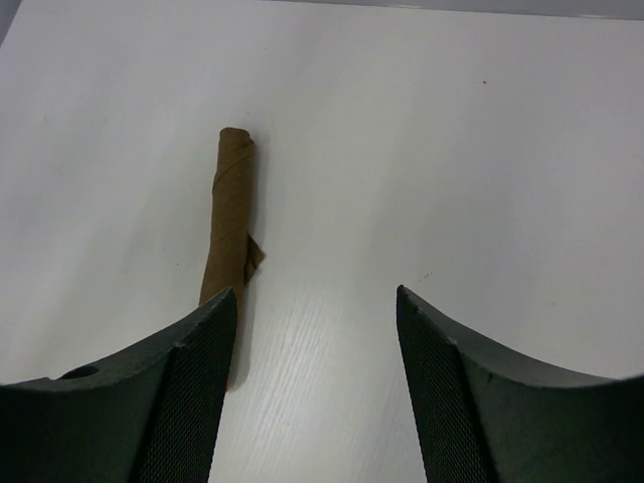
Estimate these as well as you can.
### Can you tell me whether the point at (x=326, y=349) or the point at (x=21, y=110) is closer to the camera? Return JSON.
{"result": "point at (x=326, y=349)"}

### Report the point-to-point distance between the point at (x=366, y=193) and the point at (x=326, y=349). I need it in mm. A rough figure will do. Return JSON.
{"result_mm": 161}

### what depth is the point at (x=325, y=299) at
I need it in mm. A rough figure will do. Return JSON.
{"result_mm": 395}

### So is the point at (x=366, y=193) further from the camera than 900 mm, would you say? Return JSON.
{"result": false}

